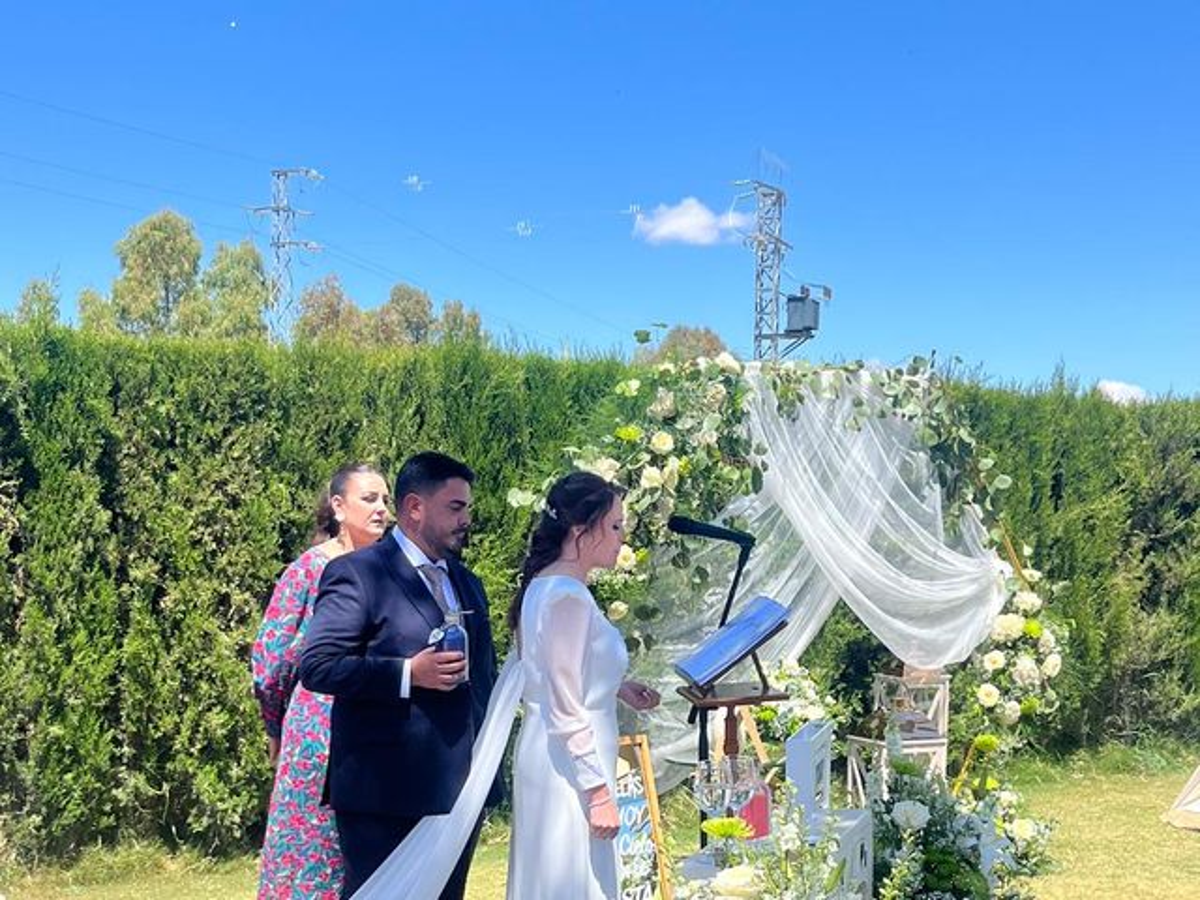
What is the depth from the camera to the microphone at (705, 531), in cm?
336.3
